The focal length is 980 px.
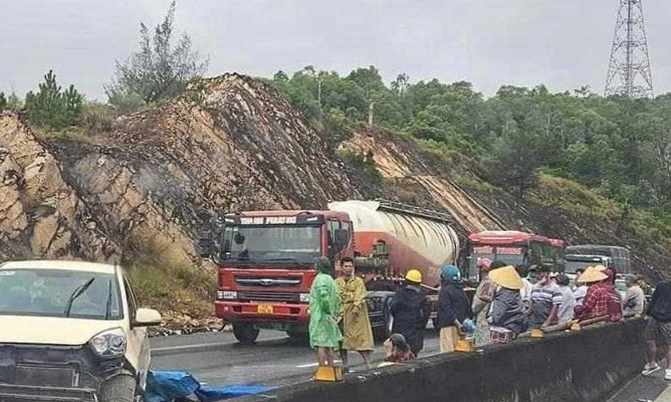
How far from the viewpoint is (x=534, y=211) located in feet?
220

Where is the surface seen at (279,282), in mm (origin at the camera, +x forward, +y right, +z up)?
(19640, -1127, -1619)

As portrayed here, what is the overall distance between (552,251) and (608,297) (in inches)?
717

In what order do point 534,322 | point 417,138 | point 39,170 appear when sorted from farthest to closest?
point 417,138, point 39,170, point 534,322

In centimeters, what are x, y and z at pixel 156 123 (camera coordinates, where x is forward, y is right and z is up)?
(3654, -666, 289)

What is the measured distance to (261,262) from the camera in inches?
784

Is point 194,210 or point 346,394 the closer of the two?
point 346,394

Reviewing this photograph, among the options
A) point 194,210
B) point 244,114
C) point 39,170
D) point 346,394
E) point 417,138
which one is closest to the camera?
point 346,394

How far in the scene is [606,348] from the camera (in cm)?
1413

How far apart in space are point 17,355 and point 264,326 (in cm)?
1218

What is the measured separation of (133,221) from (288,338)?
1014 centimetres

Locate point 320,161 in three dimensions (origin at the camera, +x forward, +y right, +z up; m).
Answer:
(43.19, -0.64, 1.73)

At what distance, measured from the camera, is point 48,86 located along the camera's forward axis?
36.6 m

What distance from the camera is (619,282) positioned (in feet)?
127

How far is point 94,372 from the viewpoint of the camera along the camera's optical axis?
8188 millimetres

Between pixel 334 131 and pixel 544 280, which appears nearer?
pixel 544 280

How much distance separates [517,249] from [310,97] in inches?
1866

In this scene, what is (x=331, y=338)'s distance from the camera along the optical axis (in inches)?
484

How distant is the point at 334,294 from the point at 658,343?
7.53m

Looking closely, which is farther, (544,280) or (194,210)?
(194,210)

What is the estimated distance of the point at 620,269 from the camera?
149 ft

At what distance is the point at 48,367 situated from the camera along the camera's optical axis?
8.09 metres

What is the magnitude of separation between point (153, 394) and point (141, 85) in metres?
40.1
